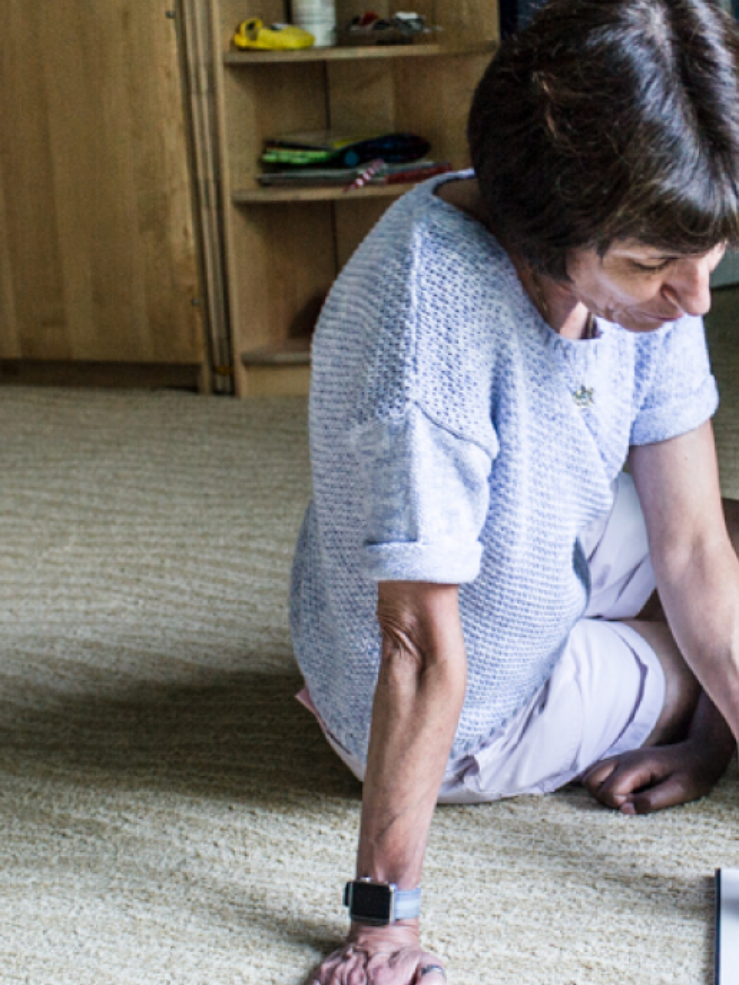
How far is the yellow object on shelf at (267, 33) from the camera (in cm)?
306.6
